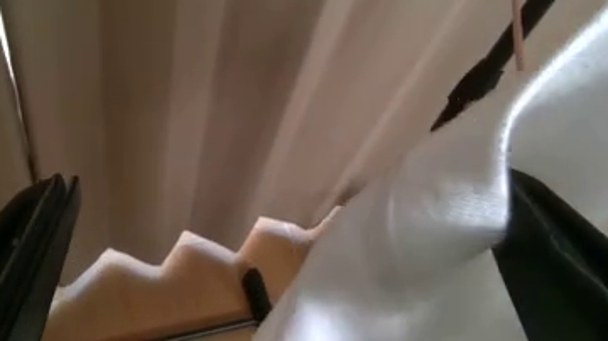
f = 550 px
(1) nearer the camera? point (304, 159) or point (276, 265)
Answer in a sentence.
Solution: Point (304, 159) is the nearer one.
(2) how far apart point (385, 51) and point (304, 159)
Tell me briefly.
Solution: ~24.7 cm
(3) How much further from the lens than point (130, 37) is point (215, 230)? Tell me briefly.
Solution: Looks like 41.9 cm.
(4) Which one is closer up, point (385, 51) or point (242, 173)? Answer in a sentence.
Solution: Point (385, 51) is closer.
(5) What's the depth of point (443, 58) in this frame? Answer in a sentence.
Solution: I'd say 88.2 cm.
